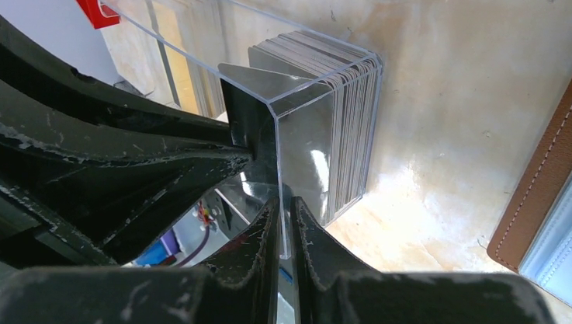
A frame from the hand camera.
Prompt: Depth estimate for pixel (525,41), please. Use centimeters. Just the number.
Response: 10.1

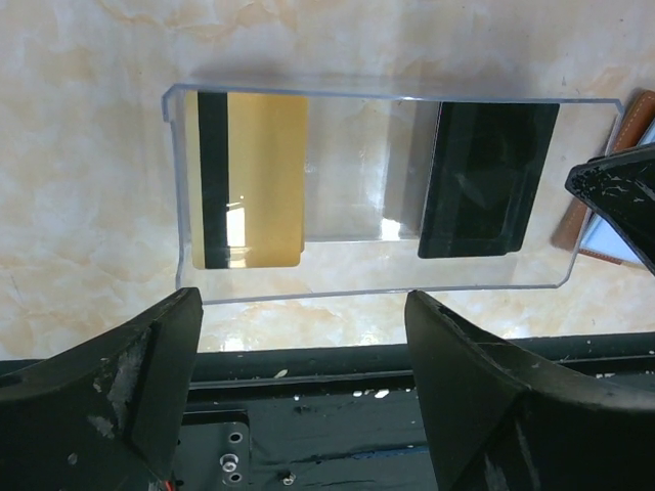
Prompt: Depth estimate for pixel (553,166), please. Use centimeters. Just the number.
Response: 27.8

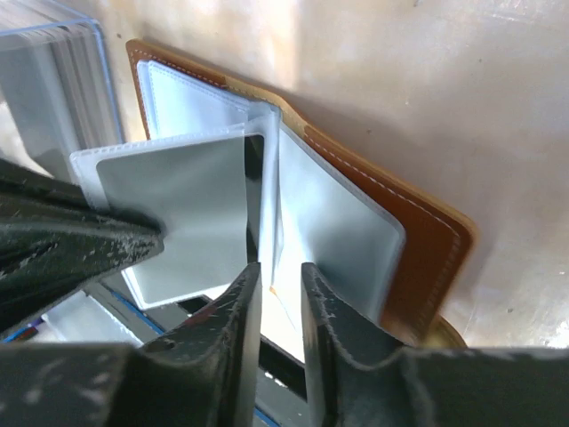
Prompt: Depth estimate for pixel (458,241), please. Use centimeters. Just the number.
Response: 11.2

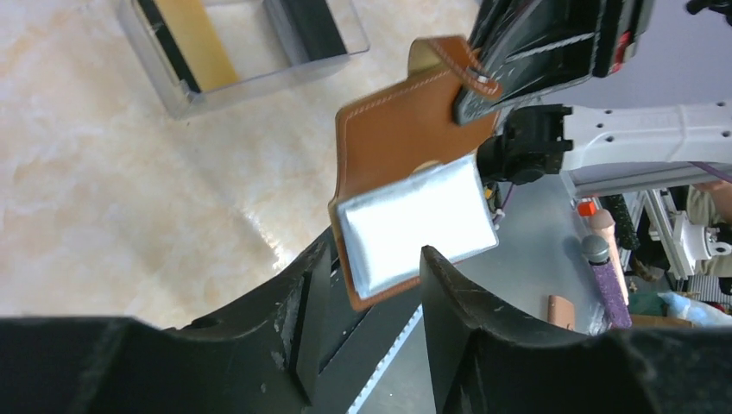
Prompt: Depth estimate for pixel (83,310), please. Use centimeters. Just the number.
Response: 26.1

